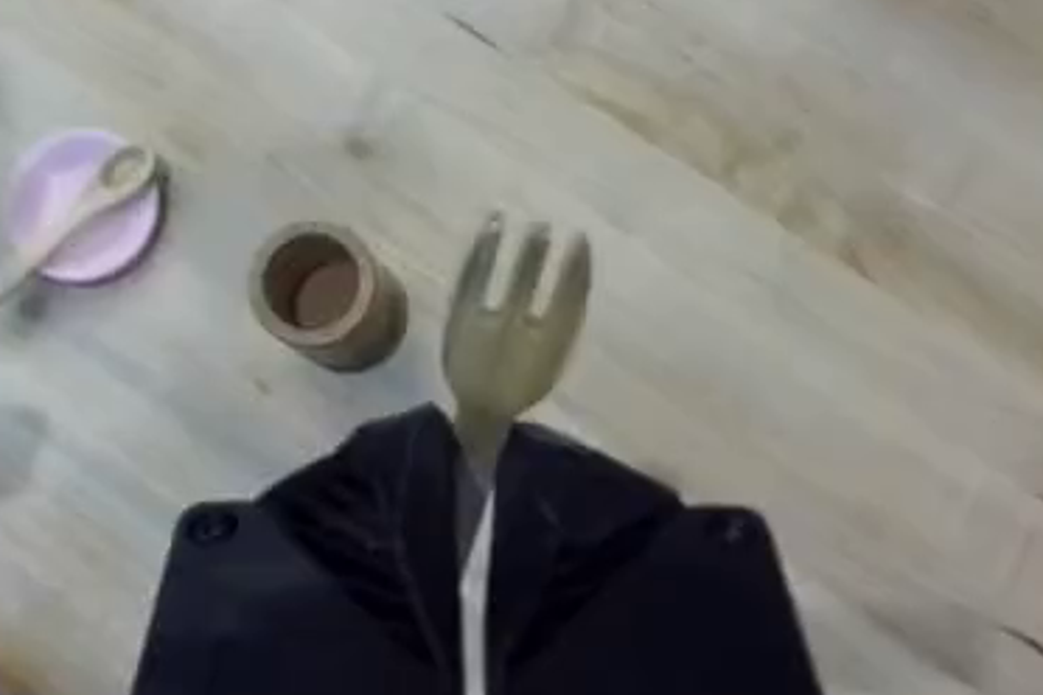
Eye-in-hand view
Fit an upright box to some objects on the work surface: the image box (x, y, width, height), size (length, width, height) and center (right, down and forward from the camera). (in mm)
brown wooden cup: [250, 221, 157, 152], [68, 57, 58], [-88, -20, 477] mm

